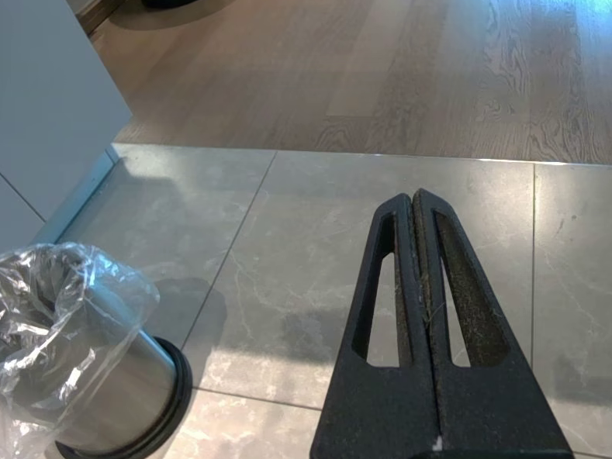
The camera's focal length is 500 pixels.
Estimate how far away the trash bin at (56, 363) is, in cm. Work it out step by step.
Actual size ≈ 24.6 cm
Edge pixels: (56, 245), (56, 443)
Size in the image = 443 - 245 = 198 px
Distance = focal length · actual size / size in the image = 500 · 24.6 / 198 = 62.1 cm
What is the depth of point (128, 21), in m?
1.778
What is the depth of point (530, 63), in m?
1.311
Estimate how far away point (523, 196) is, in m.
1.015
